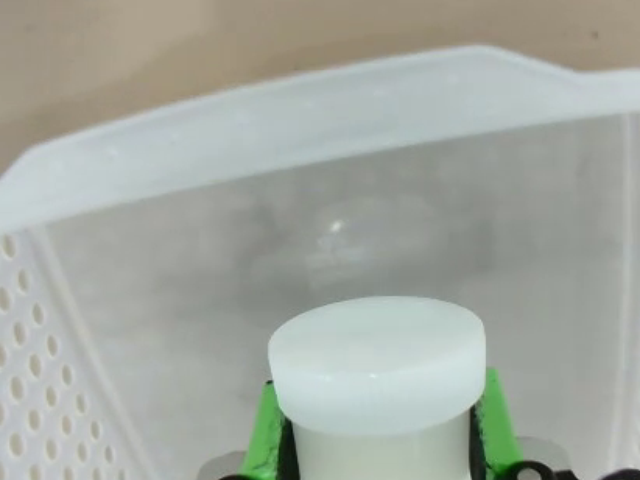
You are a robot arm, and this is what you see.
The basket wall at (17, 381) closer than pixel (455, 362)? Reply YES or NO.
NO.
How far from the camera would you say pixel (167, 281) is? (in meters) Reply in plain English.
From the lens, pixel (167, 281) is about 0.171 meters away.
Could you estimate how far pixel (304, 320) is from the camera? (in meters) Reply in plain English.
Relative to the camera, pixel (304, 320) sits at a depth of 0.142 meters.
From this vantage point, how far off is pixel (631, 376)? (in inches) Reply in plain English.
From where the picture was taken, pixel (631, 376) is about 6.9 inches away.
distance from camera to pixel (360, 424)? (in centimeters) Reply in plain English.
The camera is separated from pixel (360, 424) by 11.6 centimeters.
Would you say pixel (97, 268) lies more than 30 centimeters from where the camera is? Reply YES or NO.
NO.
